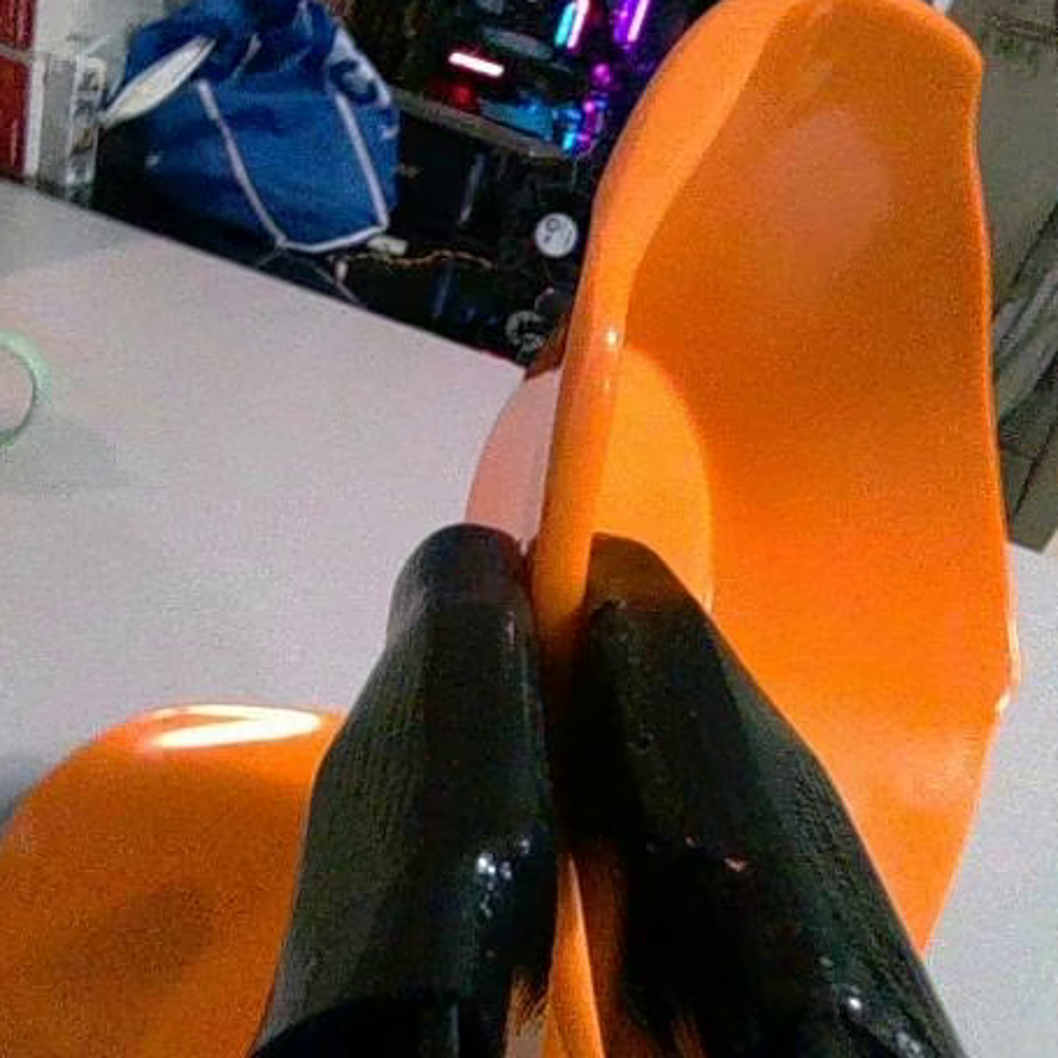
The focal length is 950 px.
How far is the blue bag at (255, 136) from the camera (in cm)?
87.7
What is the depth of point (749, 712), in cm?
6.7
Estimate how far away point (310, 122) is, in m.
0.87
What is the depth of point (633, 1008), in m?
0.06
